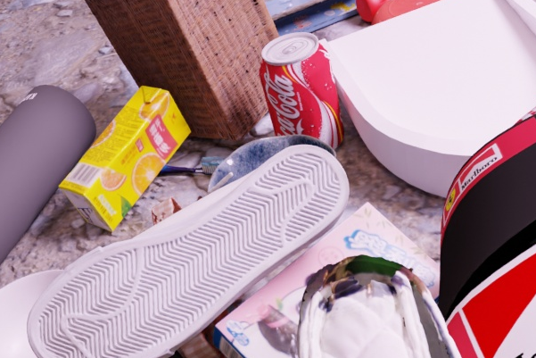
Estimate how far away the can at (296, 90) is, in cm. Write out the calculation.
Endpoints: (304, 32), (332, 148)
Physical size ≈ 10.8 cm
Apparent size = sqrt((332 - 304)^2 + (148 - 32)^2) = 119 px
Focal length ≈ 820 px
Depth = focal length * physical size / apparent size = 820 * 10.8 / 119 = 74.4 cm
